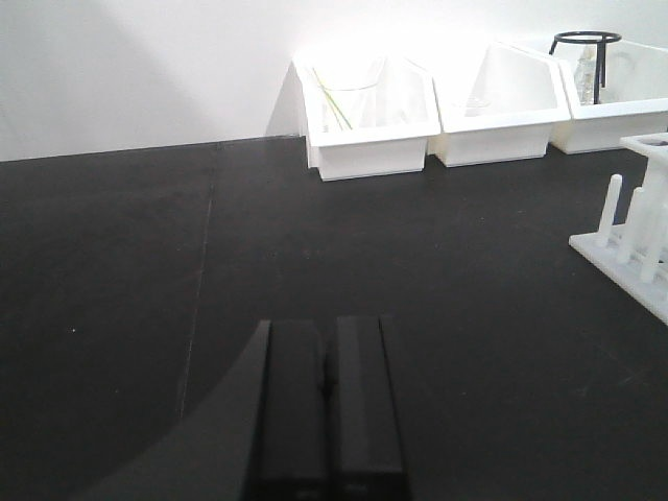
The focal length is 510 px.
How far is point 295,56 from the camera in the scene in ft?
2.531

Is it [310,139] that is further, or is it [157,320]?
[310,139]

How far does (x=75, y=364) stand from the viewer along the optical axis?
373 millimetres

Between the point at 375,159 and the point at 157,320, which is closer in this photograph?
the point at 157,320

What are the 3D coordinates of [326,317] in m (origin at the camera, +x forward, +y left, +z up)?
(0.402, -0.003, -0.071)

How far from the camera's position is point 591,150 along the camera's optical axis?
0.667 meters

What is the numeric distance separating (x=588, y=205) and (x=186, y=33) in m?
0.572

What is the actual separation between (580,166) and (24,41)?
755 millimetres

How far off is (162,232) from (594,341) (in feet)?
1.360

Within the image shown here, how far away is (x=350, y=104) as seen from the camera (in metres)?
0.798

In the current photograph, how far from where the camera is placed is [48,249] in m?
0.529

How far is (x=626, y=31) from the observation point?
2.694ft

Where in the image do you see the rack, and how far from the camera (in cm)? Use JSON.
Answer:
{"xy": [631, 234], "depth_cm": 41.1}

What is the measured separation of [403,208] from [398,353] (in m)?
0.470

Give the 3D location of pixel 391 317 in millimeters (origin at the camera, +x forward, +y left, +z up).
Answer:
(398, -54, -70)

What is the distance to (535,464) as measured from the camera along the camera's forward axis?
278 millimetres

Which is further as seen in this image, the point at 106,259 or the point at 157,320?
the point at 106,259

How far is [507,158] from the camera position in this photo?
658mm
